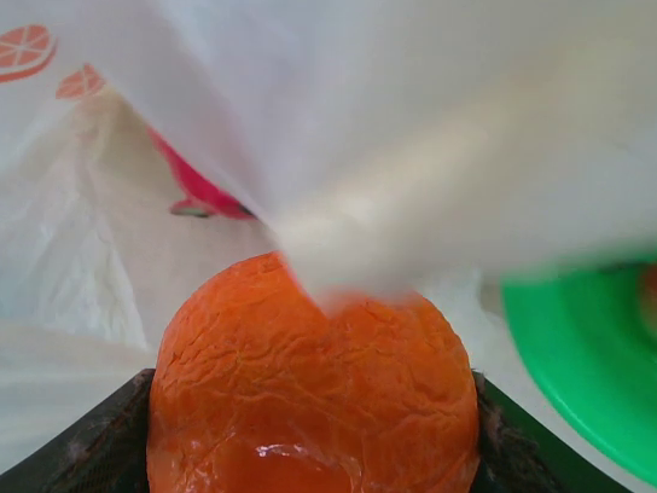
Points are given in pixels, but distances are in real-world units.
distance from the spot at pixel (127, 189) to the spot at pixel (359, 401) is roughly 13.6 inches
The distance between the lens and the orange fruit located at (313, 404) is 3.0 inches.
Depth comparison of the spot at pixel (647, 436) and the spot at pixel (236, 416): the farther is the spot at pixel (647, 436).
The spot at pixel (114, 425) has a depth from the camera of 3.0 inches.
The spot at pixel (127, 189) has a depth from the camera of 14.7 inches.
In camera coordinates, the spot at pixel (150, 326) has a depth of 13.2 inches.
